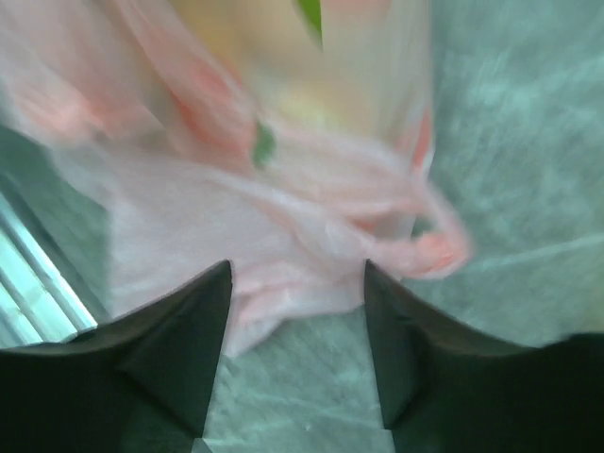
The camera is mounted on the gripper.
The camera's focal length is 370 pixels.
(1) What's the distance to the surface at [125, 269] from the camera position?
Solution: 11.1 inches.
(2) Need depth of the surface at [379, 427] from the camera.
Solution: I'd say 10.4 inches.
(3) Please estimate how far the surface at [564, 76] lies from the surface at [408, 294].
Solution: Roughly 8.7 inches in a straight line.
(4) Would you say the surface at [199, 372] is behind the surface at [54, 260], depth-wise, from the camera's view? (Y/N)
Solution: N
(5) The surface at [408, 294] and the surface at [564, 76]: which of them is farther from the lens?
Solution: The surface at [564, 76] is further away.
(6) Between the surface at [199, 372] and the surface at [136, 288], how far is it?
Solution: Roughly 7.9 inches.
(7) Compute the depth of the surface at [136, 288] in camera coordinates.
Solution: Maybe 11.1 inches.
